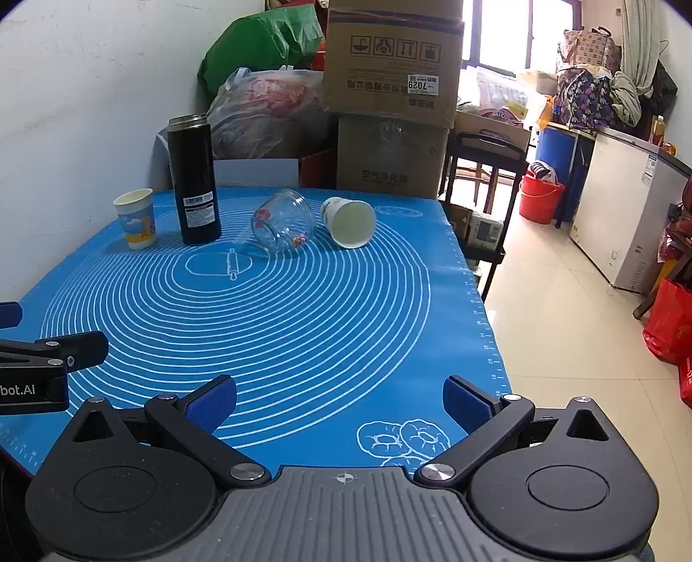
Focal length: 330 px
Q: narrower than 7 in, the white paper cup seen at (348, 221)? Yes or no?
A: Yes
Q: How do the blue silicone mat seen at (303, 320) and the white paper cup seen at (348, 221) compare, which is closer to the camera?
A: blue silicone mat
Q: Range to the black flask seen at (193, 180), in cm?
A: 40.7
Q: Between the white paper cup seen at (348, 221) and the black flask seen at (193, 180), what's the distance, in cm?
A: 23.5
